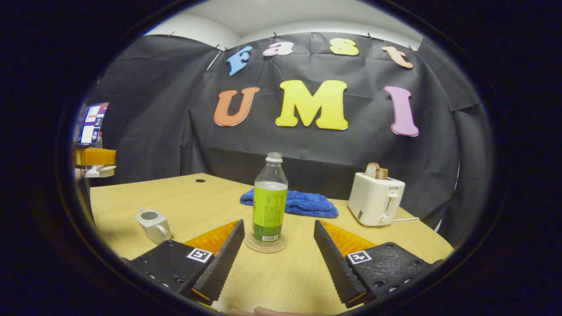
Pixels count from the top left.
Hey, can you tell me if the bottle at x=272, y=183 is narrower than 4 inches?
Yes.
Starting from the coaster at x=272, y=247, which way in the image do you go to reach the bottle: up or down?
Up.
